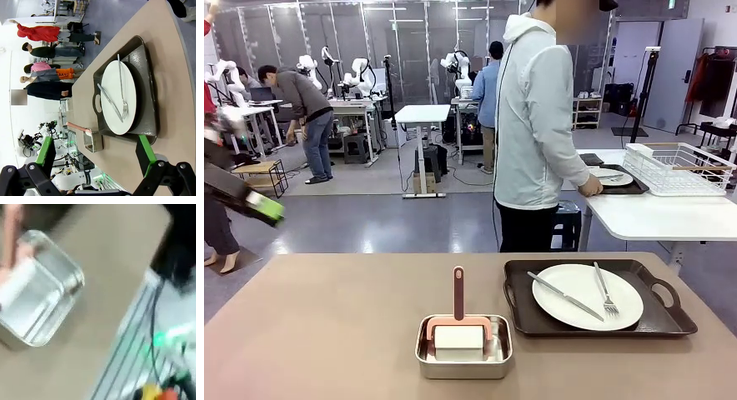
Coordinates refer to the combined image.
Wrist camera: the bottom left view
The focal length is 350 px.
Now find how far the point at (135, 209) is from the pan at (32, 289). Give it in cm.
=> 43.4cm
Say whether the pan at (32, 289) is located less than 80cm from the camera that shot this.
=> Yes
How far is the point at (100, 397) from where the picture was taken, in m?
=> 0.754m
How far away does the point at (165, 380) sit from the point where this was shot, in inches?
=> 35.8in
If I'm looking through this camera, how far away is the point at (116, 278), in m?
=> 0.715m
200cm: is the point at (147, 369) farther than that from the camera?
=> No
